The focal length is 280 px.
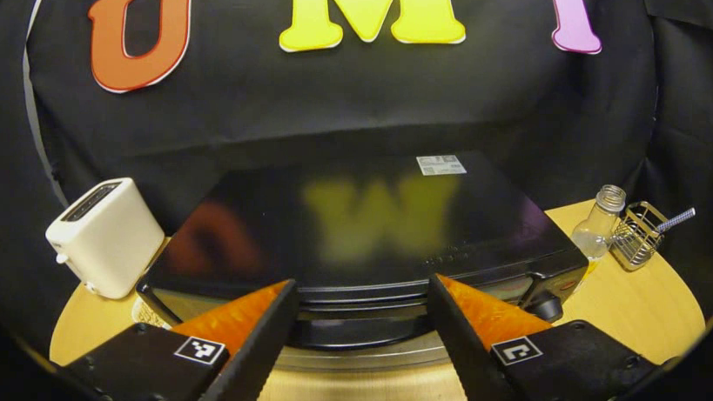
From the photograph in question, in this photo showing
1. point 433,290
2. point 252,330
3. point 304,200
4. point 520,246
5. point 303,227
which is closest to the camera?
point 252,330

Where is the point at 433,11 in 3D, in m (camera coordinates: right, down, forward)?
(0.123, -0.341, 0.337)

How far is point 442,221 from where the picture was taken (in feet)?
0.608

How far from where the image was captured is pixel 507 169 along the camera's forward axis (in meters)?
0.489

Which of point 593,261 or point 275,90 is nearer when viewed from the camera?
point 593,261

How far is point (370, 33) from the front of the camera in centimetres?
35.6

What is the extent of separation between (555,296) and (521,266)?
0.056 m

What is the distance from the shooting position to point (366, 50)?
1.216 ft

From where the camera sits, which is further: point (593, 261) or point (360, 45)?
point (360, 45)

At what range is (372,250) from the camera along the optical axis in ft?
0.548

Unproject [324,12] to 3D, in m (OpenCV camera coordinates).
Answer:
(-0.054, -0.325, 0.335)

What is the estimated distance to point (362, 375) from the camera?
0.783 ft

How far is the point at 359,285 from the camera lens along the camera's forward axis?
0.144 m

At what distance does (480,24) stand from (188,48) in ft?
1.654

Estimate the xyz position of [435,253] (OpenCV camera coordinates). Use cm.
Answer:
(4.7, 3.7, 15.9)

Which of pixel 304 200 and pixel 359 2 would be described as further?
pixel 359 2

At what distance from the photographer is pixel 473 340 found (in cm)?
8.4

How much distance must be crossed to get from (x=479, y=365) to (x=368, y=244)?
0.109 metres

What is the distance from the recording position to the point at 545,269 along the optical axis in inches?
5.21

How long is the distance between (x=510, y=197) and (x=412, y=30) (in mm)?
341

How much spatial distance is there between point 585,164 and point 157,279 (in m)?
0.782

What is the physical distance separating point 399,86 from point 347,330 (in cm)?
39.2

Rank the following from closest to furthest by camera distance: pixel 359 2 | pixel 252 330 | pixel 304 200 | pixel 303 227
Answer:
pixel 252 330 < pixel 303 227 < pixel 304 200 < pixel 359 2
